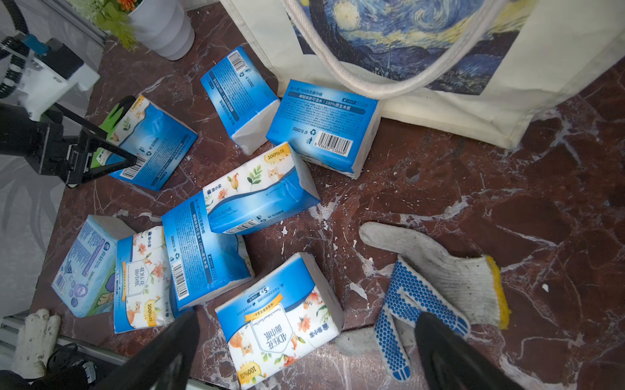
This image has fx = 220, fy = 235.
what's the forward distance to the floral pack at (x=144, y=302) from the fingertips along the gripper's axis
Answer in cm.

14.9

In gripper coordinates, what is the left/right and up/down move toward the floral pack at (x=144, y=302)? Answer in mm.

left 228, down 175

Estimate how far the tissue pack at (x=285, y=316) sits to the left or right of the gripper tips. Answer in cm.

left 2.4

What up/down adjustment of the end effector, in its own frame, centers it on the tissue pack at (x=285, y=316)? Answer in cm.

down 13.4

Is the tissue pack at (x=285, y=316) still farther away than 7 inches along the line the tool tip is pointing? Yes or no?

no

